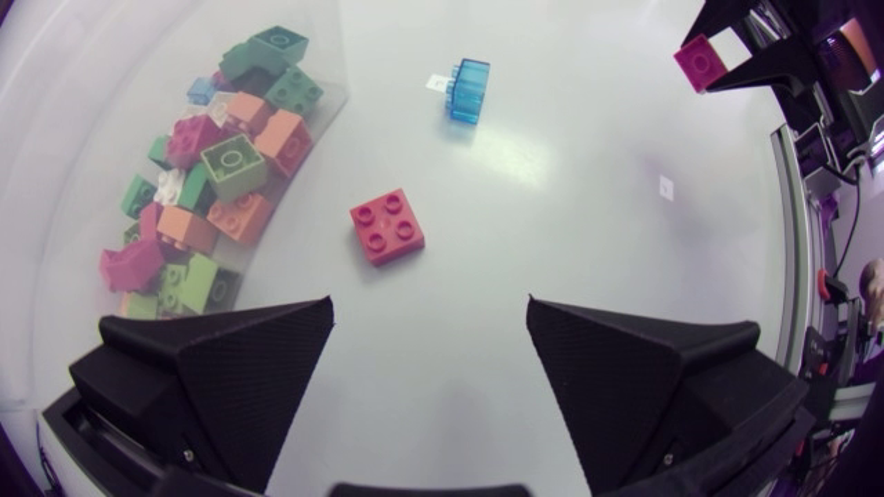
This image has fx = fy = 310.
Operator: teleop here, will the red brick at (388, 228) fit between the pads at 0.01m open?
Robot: No.
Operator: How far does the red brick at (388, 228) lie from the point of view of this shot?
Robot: I'd say 163mm.
